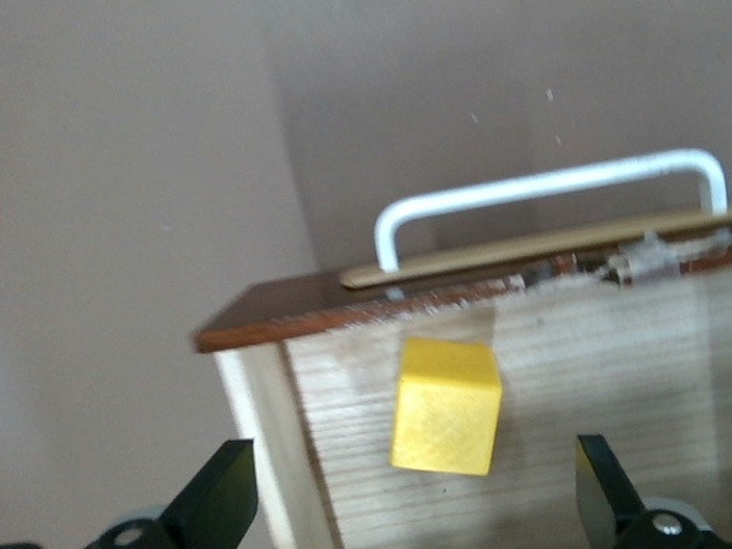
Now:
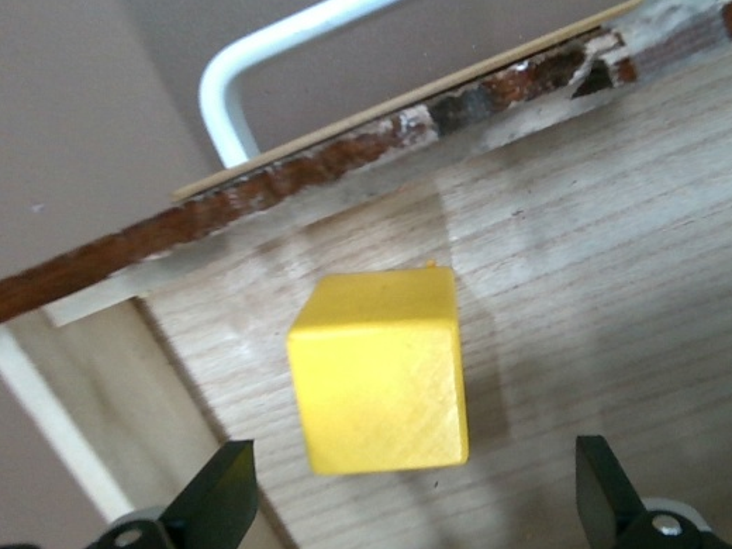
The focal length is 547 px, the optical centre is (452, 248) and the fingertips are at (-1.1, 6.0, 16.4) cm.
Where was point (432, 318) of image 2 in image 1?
[487, 384]
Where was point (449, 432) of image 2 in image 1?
[481, 454]
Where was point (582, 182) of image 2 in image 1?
[584, 310]
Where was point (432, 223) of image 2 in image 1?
[485, 317]
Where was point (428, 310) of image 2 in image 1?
[484, 377]
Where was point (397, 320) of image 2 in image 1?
[466, 380]
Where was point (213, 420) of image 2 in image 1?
[304, 418]
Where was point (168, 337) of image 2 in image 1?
[290, 356]
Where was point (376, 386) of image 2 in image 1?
[445, 417]
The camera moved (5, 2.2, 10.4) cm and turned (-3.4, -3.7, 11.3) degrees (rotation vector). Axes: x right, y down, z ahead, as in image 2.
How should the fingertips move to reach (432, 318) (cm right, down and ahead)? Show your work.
Match in image 1: (487, 384)
Lens distortion: small
Without the rotation = (487, 384) rotated by (3.4, 3.7, -11.3) degrees = (545, 338)
Disparity in x = 545 - 432 = 113 px
Pixels from centre = 545 - 452 = 93 px
Depth = (focal length × move right - pixels from centre × move ahead) / disparity = (547 × 5 - 93 × 10.4) / 113 = (2735 - 967.2) / 113 = 1767.8 / 113 = 15.6 cm
Right of the camera = (x - centre x) × depth / focal length = (432 - 452) × 15.6 / 547 = -0.6 cm
Down from the camera = (y - centre y) × depth / focal length = (318 - 248) × 15.6 / 547 = 2.0 cm
Offset = (right, down, depth) - fingertips = (-0.6, 2.0, 15.6) - (-1.1, 6.0, 16.4) = (0.5, -4.0, -0.8) cm
If I closed now, would that point be between the fingertips? no
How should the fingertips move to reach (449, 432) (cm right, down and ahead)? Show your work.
Match in image 1: (481, 454)
Lens distortion: small
Without the rotation = (481, 454) rotated by (3.4, 3.7, -11.3) degrees = (552, 406)
Disparity in x = 552 - 449 = 103 px
Pixels from centre = 552 - 452 = 100 px
Depth = (focal length × move right - pixels from centre × move ahead) / disparity = (547 × 5 - 100 × 10.4) / 103 = (2735 - 1040) / 103 = 1695 / 103 = 16.5 cm
Right of the camera = (x - centre x) × depth / focal length = (449 - 452) × 16.5 / 547 = -0.1 cm
Down from the camera = (y - centre y) × depth / focal length = (432 - 248) × 16.5 / 547 = 5.6 cm
Offset = (right, down, depth) - fingertips = (-0.1, 5.6, 16.5) - (-1.1, 6.0, 16.4) = (1.0, -0.4, 0.1) cm
If I closed now, would that point be between the fingertips? yes
